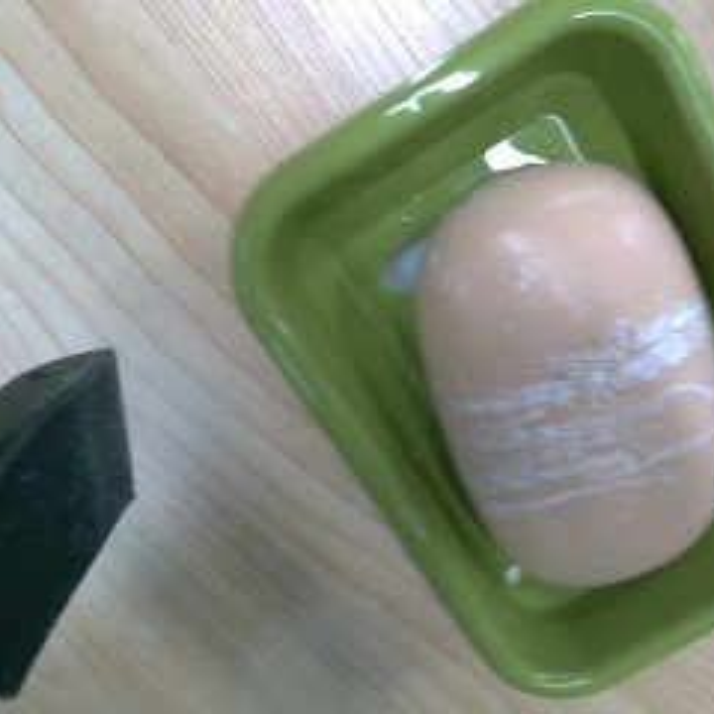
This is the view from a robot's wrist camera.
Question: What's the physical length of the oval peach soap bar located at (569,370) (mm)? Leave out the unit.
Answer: 83

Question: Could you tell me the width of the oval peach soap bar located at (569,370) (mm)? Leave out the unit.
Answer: 54

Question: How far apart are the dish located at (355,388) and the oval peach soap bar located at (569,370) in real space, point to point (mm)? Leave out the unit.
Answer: 41

